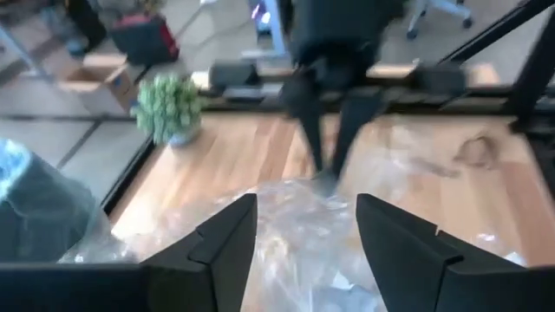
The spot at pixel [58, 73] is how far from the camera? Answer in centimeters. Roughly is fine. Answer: approximately 289 cm
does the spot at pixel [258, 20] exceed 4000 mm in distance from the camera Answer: no
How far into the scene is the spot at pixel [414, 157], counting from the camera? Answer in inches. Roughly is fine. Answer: approximately 20 in
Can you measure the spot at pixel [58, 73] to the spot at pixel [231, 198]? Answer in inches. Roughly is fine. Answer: approximately 133 in
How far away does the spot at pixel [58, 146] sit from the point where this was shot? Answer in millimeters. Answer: approximately 2055 mm
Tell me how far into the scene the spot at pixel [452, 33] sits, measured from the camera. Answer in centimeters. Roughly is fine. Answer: approximately 202 cm
